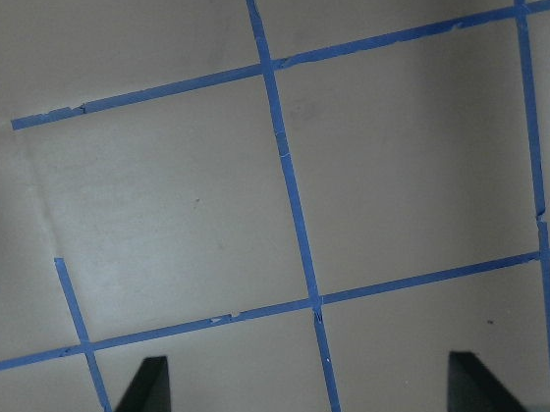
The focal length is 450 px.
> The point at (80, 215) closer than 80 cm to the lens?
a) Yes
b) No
a) Yes
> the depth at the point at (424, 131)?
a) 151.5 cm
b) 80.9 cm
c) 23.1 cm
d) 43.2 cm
d) 43.2 cm
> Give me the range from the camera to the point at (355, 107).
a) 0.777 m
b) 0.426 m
b) 0.426 m
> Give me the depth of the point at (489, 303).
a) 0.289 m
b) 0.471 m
b) 0.471 m
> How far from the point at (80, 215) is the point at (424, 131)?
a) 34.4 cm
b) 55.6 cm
a) 34.4 cm
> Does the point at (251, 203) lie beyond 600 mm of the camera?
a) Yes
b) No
b) No
